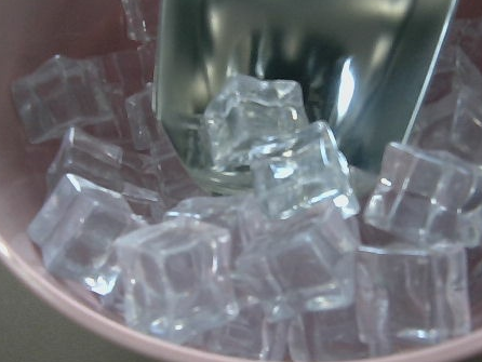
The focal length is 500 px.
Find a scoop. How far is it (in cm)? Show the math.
Position in the image: (339, 5)
Edge pixels: (158, 55), (437, 55)
Apparent size = 437 - 158 = 279 px
Real size ≈ 9.7 cm
Distance = focal length * real size / apparent size = 500 * 9.7 / 279 = 17.4 cm
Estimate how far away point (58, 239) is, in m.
0.141
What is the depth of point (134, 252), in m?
0.133
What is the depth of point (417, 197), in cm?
14.3
